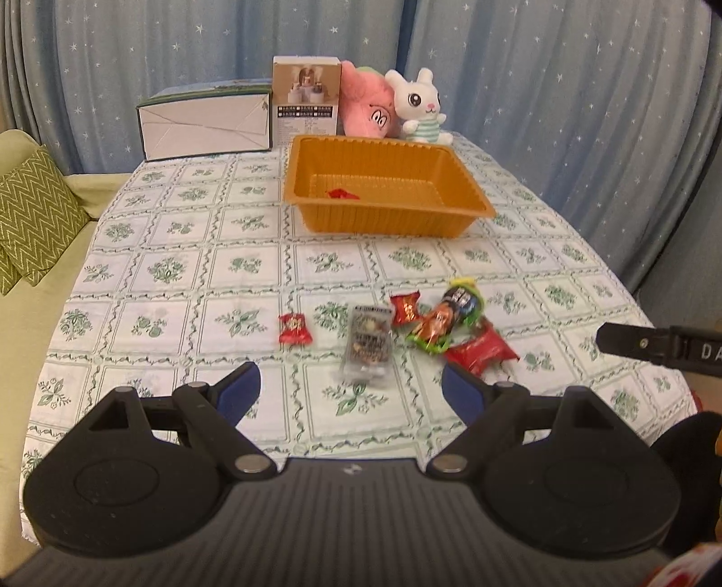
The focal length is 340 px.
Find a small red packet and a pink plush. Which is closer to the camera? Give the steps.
Small red packet: at (294, 328), depth ≈ 30.2 cm
Pink plush: at (368, 105), depth ≈ 62.1 cm
Comparison: 30.2 < 62.1
Closer to the camera: small red packet
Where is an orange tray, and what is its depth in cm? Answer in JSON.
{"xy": [465, 174], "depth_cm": 47.3}
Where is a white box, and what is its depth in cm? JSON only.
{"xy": [205, 123], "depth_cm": 54.8}
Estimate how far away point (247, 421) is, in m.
0.248
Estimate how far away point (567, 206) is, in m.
1.043
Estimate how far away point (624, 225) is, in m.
0.942
